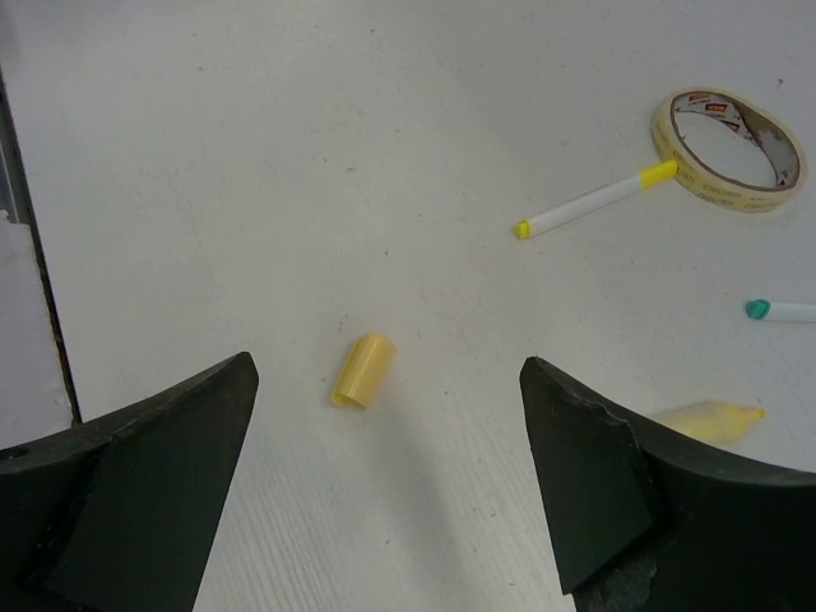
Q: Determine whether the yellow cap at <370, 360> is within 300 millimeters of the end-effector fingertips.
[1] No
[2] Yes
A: [2]
